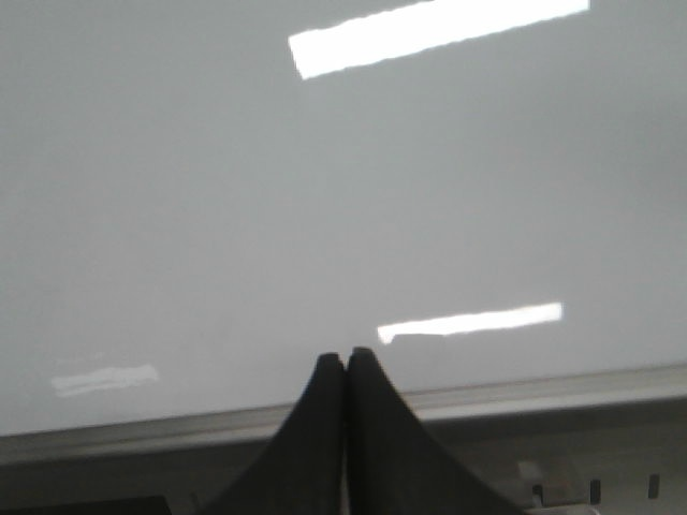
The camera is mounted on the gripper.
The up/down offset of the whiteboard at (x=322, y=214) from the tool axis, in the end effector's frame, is 3 centimetres down.
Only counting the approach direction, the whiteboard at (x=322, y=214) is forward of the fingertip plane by 22 centimetres.
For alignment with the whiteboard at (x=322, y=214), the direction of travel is left.
